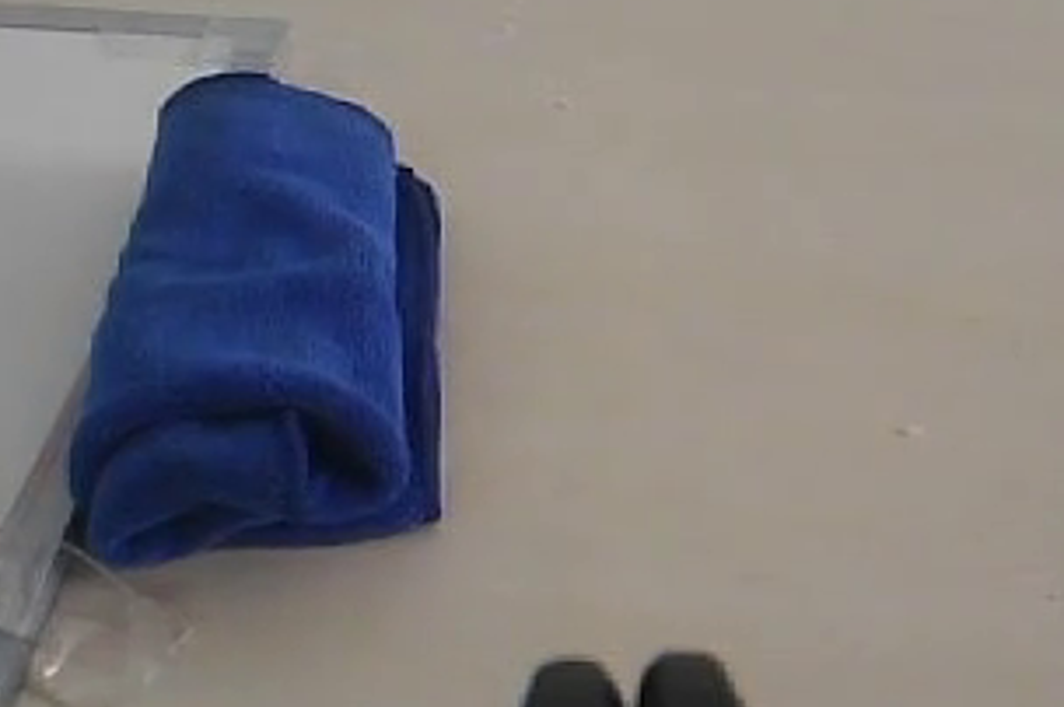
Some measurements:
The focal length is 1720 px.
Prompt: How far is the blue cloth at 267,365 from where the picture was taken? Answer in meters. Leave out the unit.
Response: 0.371

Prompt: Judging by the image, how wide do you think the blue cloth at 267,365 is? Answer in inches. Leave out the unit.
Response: 3.3

